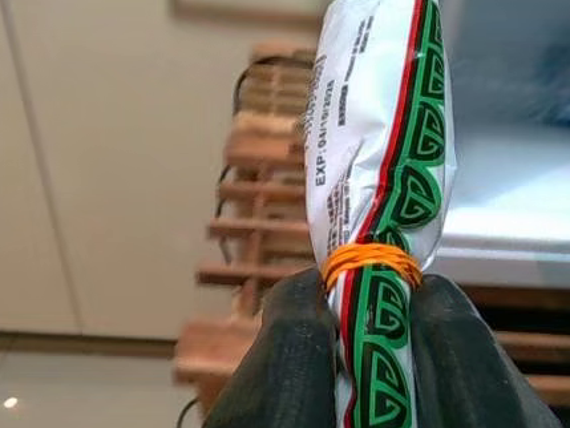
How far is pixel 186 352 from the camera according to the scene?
276 millimetres

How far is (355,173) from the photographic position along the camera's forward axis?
99 mm

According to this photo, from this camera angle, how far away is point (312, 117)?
11.9 cm

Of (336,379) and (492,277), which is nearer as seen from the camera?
(336,379)

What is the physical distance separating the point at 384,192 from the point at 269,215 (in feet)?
0.951

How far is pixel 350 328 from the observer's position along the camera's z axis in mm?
75

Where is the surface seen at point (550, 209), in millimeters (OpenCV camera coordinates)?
(167, -3, 329)

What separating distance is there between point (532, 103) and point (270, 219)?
244 millimetres

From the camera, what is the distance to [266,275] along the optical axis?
12.39 inches

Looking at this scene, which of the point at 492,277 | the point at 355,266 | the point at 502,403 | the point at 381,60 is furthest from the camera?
the point at 492,277

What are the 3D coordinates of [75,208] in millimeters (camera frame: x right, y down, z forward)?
(-318, -8, 840)

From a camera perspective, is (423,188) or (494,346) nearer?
(494,346)

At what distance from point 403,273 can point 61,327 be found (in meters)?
1.017

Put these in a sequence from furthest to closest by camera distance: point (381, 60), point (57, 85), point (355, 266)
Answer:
point (57, 85) > point (381, 60) > point (355, 266)

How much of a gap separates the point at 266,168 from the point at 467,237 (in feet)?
0.553

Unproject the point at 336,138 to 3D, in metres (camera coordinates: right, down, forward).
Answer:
(0.010, -0.015, 0.109)

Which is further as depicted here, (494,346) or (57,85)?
(57,85)

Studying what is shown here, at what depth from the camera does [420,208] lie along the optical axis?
9.4 cm

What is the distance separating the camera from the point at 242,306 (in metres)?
0.298

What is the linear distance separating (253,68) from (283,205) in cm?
31.7

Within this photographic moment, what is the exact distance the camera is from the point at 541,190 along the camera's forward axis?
1.137 ft

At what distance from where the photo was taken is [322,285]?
88 mm
